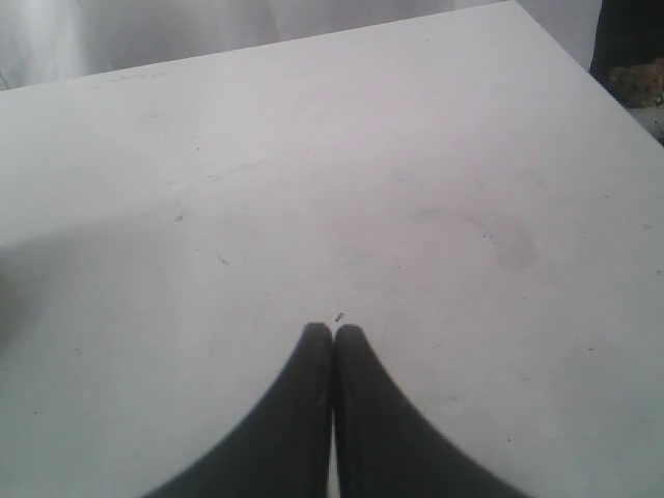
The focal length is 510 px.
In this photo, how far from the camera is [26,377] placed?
0.326 metres

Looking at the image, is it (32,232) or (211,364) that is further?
(32,232)

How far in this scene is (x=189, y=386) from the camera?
11.99 inches

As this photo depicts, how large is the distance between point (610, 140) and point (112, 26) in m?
0.617

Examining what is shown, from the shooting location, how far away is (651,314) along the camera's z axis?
297 millimetres

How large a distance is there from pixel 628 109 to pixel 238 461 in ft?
5.148

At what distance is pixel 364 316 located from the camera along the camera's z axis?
32.3cm

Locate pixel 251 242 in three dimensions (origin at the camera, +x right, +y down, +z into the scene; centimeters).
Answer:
(-6.0, 1.2, 38.6)

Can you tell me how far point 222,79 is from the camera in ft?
1.926

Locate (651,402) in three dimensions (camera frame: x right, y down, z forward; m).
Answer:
(0.162, 0.089, 0.262)

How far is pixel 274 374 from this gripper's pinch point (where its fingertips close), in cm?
19.3

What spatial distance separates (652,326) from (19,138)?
1.957ft

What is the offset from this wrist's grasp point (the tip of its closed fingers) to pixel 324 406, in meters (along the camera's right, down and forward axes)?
(-0.001, -0.002, -0.035)

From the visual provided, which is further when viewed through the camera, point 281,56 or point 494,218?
point 281,56

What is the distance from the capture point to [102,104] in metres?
0.583

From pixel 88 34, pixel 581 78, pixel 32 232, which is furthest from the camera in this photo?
pixel 88 34

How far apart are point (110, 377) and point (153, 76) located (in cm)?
41.5

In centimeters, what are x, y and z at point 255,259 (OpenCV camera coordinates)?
(-5.5, 2.4, 37.3)

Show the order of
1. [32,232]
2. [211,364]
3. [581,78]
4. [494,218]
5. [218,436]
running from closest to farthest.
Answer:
[218,436]
[211,364]
[494,218]
[32,232]
[581,78]

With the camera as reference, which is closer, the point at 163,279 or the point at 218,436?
the point at 218,436

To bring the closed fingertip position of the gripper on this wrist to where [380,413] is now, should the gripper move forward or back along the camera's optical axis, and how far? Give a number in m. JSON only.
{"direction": "back", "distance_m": 0.041}

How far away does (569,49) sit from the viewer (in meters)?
0.712

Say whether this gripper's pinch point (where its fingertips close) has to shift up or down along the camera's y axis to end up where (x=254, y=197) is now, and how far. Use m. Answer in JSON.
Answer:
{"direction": "up", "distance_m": 0.056}

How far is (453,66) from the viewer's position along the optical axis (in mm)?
539

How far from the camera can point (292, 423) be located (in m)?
0.076

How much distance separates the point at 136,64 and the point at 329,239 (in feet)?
1.645

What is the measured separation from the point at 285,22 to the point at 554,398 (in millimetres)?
613
